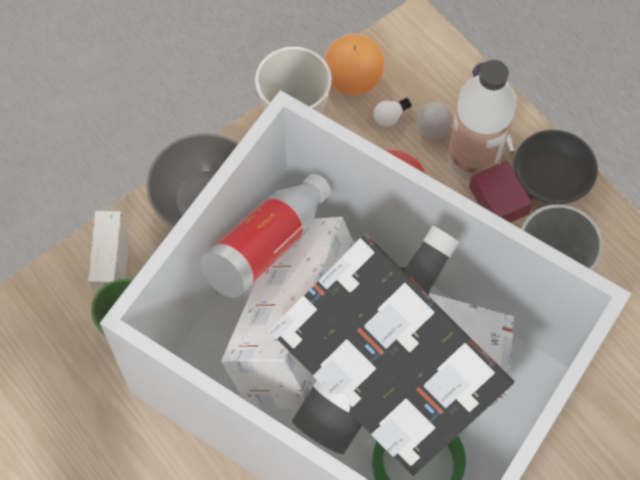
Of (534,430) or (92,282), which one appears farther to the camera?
(92,282)

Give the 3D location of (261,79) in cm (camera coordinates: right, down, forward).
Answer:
(-6.7, -18.3, 148.3)

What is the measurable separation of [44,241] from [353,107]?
817mm

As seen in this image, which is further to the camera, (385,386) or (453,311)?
(453,311)

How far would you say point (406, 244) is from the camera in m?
1.412

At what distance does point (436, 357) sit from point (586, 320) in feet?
0.631

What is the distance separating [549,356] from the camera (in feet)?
4.694

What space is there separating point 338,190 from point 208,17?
41.29 inches

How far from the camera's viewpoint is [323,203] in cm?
145.5

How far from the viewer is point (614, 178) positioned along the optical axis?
223.4 cm

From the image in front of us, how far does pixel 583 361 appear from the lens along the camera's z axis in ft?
3.939

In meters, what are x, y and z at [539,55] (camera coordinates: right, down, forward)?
(0.393, -0.331, 2.333)

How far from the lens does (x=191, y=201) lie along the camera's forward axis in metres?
1.505

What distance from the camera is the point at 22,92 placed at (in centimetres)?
230.0

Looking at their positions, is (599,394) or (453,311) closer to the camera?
(453,311)

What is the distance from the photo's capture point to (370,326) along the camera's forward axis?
120.5 centimetres

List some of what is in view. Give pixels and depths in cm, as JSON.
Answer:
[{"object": "book", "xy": [391, 355], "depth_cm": 120.6}, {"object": "block", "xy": [501, 192], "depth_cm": 148.1}]

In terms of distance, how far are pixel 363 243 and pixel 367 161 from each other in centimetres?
13.5
